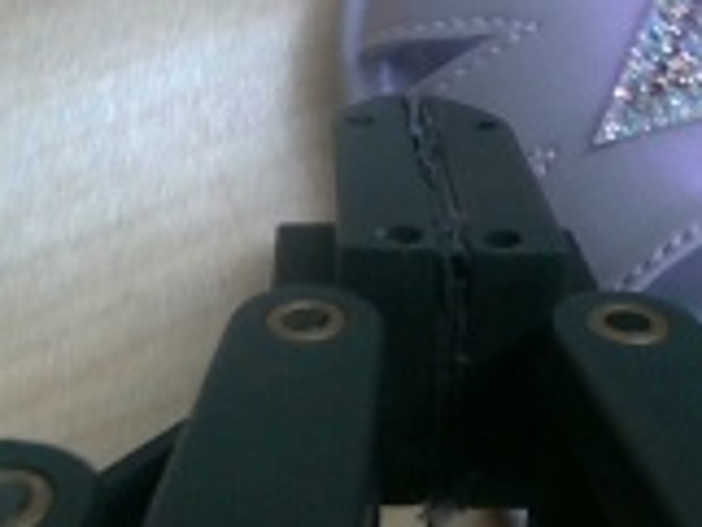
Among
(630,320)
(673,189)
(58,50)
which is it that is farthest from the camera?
(58,50)

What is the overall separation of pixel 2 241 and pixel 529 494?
0.07 metres

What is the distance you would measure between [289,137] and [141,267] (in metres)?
0.03

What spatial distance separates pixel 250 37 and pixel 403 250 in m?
0.06

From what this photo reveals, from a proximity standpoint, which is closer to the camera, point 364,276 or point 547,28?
point 364,276

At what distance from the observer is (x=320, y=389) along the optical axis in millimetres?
69

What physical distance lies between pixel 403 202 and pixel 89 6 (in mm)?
63

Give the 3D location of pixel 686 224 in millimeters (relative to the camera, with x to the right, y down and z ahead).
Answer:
(36, -4, 101)

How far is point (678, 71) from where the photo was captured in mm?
103

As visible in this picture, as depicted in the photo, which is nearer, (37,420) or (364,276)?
(364,276)

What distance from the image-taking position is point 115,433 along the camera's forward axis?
0.12 m

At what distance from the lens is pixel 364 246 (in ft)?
0.26

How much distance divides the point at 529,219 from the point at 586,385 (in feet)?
0.06

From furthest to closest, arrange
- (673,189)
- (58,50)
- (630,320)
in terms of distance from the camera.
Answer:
(58,50) > (673,189) > (630,320)

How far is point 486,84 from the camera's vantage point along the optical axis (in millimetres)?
110

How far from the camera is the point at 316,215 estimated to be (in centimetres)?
13.0

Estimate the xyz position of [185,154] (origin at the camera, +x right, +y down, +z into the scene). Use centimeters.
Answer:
(-2.2, -1.5, 12.6)

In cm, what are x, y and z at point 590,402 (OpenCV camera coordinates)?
(1.7, 1.0, 6.9)

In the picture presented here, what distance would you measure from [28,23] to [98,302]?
38 mm

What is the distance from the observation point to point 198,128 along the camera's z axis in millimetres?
127

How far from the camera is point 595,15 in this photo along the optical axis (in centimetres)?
10.6

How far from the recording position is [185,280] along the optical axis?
0.12 metres
